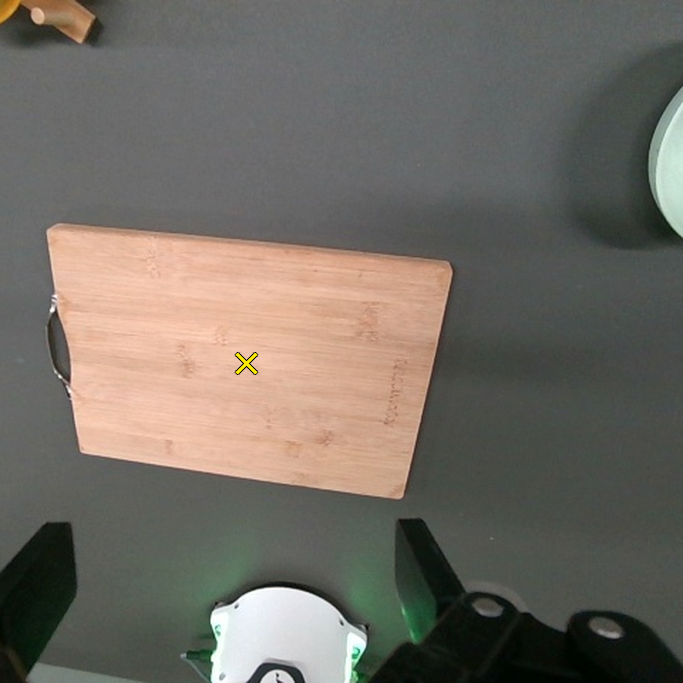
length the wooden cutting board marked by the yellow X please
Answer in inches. ~13.9 inches
